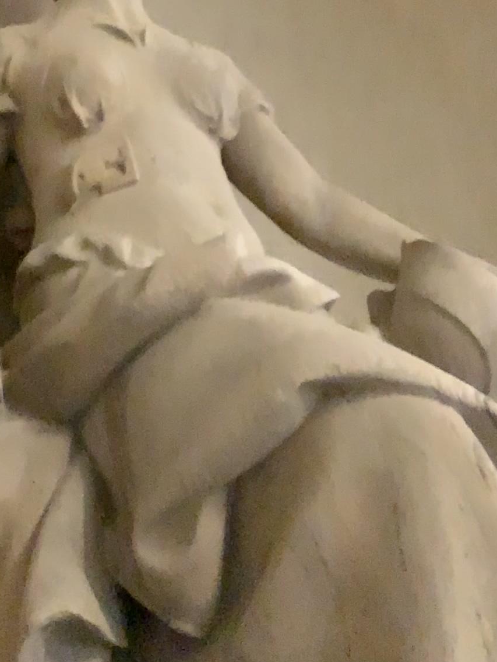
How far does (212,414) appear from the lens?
4.88ft

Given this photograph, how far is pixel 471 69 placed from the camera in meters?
3.63

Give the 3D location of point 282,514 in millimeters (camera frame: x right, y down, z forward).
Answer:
(51, 274, 1436)

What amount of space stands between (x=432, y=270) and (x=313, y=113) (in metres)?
1.71

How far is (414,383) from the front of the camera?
1429mm

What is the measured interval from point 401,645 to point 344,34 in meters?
3.01

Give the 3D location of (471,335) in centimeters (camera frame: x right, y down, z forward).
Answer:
(48, 1, 207)

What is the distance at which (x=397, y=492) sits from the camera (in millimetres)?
1355

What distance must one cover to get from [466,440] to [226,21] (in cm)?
275

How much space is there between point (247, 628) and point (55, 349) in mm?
622

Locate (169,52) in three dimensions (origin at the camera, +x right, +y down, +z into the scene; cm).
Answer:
(-21, -76, 251)

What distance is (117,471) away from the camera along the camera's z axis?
1.68 metres

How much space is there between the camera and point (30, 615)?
1451mm

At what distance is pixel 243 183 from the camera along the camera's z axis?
2672 mm

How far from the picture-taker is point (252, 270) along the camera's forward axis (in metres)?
1.79

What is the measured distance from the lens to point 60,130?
91.8 inches
